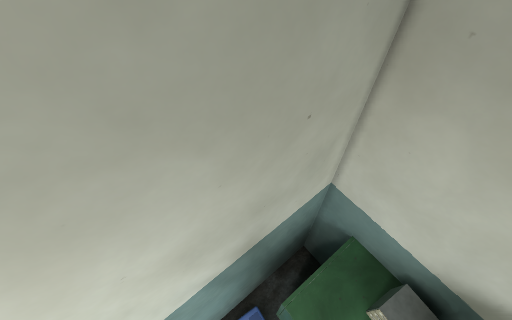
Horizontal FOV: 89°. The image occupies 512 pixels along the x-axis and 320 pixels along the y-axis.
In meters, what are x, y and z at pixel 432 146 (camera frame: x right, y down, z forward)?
(0.543, -0.042, 0.796)

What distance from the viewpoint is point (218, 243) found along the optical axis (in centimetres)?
88.3

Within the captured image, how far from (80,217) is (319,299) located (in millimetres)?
1283

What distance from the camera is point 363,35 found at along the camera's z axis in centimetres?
59.6

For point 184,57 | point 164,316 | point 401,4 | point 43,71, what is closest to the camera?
point 43,71

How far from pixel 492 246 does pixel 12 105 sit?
3.884 feet

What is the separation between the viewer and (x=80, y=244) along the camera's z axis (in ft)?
1.46

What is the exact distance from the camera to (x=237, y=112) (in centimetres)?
48.4

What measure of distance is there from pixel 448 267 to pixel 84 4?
134.2 cm

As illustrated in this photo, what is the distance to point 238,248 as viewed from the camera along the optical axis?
3.539ft

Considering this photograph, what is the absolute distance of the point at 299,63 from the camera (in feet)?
1.67

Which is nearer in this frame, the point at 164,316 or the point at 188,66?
the point at 188,66

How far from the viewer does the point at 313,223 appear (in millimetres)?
1902

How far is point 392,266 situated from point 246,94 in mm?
1337

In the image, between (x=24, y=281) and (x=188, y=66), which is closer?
(x=188, y=66)

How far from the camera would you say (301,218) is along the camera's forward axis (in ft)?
4.96

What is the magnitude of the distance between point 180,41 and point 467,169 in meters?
0.84

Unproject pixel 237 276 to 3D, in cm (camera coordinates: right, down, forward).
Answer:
(-10.2, 64.1, 142.3)

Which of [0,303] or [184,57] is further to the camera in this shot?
[0,303]

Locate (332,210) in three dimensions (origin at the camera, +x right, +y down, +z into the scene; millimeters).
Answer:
(459, 303, 1551)

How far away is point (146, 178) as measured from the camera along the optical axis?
0.44m

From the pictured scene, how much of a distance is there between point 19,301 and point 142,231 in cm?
21.4

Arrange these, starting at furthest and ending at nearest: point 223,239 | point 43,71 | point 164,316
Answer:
point 164,316 → point 223,239 → point 43,71
